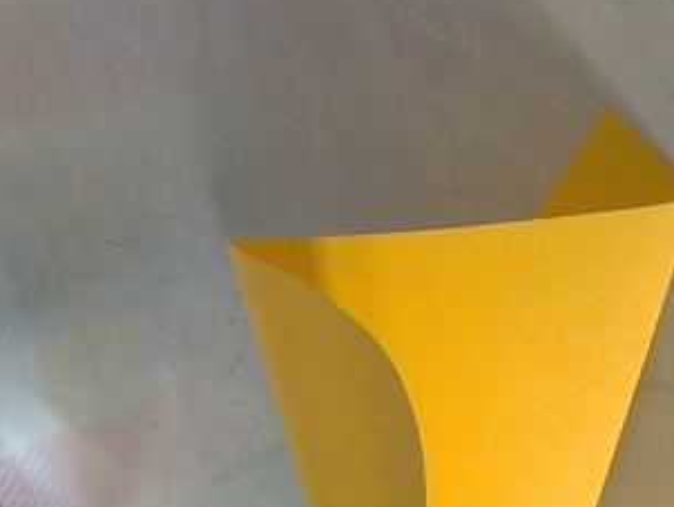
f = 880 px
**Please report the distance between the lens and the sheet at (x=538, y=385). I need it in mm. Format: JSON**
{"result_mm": 127}

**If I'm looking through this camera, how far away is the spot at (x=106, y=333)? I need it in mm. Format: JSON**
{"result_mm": 341}

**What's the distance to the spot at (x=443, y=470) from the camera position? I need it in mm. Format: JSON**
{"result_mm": 131}

